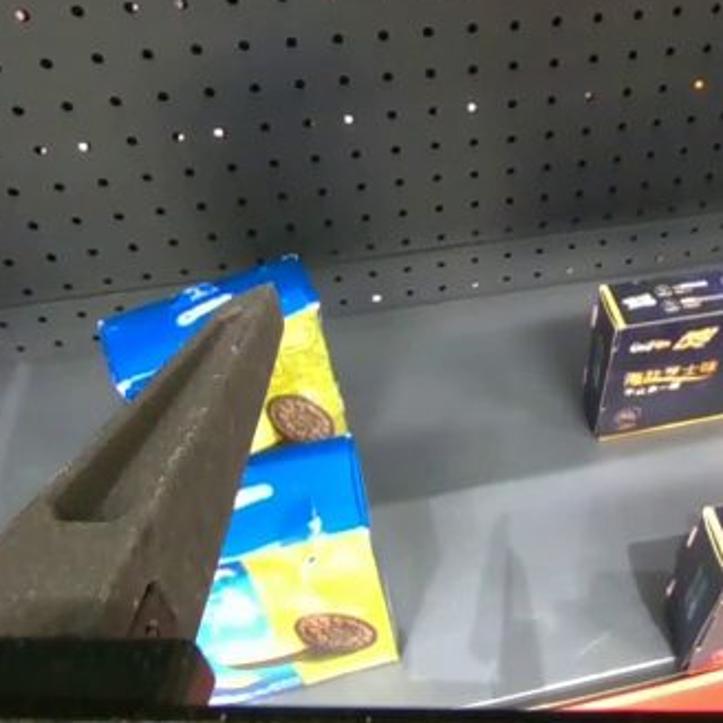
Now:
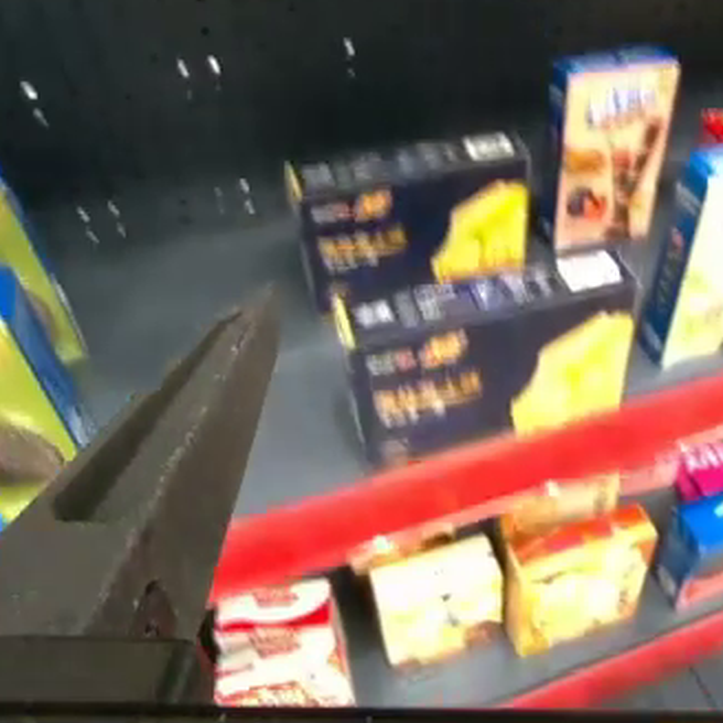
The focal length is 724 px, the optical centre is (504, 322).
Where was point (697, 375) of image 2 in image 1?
out of view
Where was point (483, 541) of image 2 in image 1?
hidden
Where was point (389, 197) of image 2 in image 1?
[704, 320]
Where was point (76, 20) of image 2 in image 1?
[370, 94]
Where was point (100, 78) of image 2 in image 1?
[382, 151]
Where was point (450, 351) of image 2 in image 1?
out of view
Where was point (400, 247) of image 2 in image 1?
[697, 367]
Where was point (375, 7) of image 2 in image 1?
[684, 79]
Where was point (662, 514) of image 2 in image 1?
out of view
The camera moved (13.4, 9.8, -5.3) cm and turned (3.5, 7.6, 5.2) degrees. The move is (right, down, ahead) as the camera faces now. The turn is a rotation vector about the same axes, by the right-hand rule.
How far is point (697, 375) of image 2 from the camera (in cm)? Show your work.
Match in image 1: out of view, so can't triangulate
Estimated depth ≈ 47.4 cm
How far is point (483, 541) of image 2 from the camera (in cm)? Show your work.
Match in image 1: hidden, so can't triangulate
Estimated depth ≈ 70.7 cm
